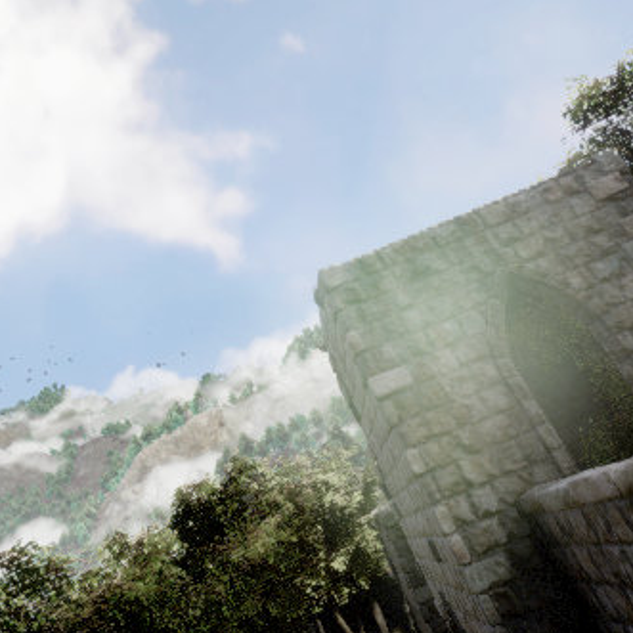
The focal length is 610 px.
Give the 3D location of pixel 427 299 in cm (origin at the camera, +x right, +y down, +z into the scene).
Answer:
(187, -38, 1120)

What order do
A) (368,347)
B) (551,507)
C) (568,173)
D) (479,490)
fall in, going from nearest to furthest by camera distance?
1. (551,507)
2. (479,490)
3. (368,347)
4. (568,173)

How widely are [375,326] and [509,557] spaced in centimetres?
383

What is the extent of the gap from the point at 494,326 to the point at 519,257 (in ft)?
4.64

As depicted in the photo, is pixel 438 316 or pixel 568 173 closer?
pixel 438 316

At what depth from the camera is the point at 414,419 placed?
10534mm

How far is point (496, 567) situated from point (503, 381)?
2697 mm

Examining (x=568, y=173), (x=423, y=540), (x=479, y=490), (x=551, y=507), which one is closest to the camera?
(x=551, y=507)

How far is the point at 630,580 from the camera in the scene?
745 centimetres

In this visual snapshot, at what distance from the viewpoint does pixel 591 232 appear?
37.9 feet

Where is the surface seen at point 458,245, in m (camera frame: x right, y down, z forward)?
(2.50, -1.36, 11.52)

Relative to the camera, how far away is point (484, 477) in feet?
33.6

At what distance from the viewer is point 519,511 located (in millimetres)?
10013

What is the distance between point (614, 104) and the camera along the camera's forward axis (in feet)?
41.1

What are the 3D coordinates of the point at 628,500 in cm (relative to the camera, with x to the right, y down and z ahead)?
(285, 165, 659)

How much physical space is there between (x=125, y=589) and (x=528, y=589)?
18.4ft

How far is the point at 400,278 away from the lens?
11337mm

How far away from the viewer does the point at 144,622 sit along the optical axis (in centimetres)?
872

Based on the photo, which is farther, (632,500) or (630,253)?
(630,253)

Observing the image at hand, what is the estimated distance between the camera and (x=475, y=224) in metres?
11.7

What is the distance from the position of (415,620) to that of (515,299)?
13890mm

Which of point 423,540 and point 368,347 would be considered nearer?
point 368,347

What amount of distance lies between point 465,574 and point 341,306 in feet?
14.3
